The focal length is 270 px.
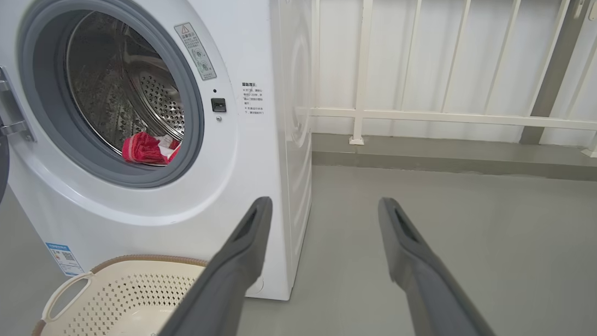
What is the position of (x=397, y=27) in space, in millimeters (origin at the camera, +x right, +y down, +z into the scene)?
(472, -672, 1277)

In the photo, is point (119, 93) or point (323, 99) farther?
point (323, 99)

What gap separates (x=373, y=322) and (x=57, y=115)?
781mm

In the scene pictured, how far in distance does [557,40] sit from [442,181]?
2.780 ft

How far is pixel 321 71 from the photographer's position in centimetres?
141.6

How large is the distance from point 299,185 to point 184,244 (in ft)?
0.955

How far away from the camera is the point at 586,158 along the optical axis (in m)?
1.160

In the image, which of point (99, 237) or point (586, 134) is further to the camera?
point (586, 134)

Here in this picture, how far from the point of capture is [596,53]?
1.009 m

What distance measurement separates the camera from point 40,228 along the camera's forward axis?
629 millimetres

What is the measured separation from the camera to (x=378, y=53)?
134.1cm

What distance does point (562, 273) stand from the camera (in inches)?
26.11

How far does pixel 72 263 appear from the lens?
26.48 inches

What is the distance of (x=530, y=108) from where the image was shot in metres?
1.171

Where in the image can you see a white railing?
(458, 118)

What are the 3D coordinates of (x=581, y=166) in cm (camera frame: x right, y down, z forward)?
(129.5, -1.0, 110.2)

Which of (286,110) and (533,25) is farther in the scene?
(533,25)

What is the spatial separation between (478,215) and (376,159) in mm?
507
